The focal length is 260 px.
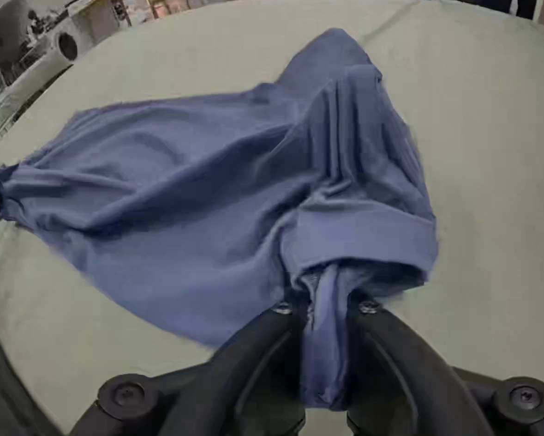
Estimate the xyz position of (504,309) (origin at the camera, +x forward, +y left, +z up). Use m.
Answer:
(0.125, -0.154, -0.072)

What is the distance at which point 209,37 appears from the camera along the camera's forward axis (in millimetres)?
513

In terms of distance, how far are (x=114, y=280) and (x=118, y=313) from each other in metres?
0.039

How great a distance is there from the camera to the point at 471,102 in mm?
223

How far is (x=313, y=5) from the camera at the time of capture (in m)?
0.537

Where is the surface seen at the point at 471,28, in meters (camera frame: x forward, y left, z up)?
(0.337, -0.409, 0.401)

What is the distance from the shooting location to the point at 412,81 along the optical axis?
0.866 ft

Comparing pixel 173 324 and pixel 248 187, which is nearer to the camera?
pixel 173 324

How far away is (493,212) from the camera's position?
0.159 meters

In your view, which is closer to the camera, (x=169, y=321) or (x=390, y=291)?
(x=390, y=291)

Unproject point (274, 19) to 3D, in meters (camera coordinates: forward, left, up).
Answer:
(0.503, 0.018, 0.464)

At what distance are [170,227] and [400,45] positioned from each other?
0.418m

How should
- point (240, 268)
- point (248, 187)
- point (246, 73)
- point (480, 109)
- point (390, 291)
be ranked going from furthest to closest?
point (246, 73) → point (480, 109) → point (248, 187) → point (240, 268) → point (390, 291)

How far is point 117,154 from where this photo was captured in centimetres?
24.8

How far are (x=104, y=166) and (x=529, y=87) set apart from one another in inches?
22.09

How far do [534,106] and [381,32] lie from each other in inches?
11.87

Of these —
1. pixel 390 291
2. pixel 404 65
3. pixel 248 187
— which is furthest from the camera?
pixel 404 65

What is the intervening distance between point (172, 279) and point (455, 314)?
0.189 m

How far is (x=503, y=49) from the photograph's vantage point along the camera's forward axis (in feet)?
0.893

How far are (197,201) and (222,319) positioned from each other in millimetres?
89

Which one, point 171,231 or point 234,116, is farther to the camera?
point 234,116

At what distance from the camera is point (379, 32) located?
365 mm

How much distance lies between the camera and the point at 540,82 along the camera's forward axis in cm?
20.9
